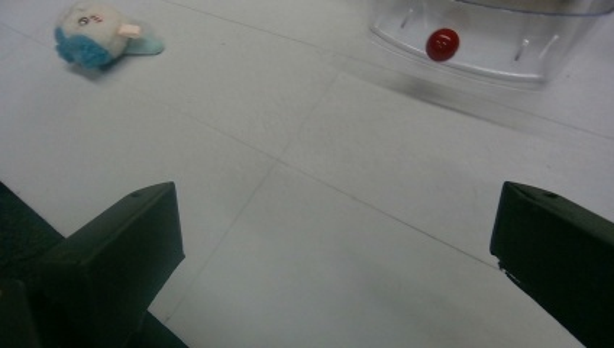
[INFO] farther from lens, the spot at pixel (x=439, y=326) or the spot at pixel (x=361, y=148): The spot at pixel (x=361, y=148).
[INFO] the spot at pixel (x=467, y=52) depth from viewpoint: 20.6 cm.
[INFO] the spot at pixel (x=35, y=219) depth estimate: 21.0 cm.
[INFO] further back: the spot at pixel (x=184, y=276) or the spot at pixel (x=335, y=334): The spot at pixel (x=184, y=276).
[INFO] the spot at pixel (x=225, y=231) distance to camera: 18.1 cm.
